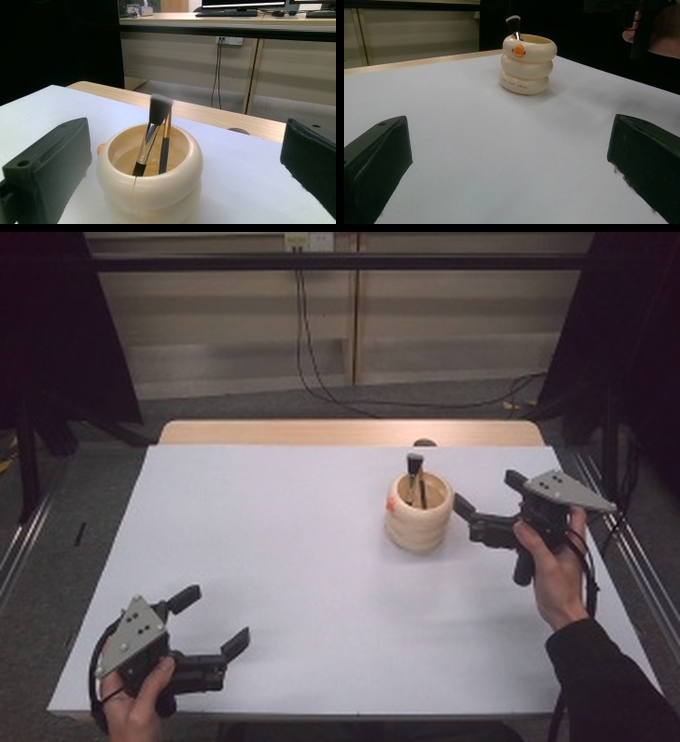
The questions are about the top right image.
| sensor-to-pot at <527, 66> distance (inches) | 14.6 |
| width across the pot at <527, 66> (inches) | 3.9 |
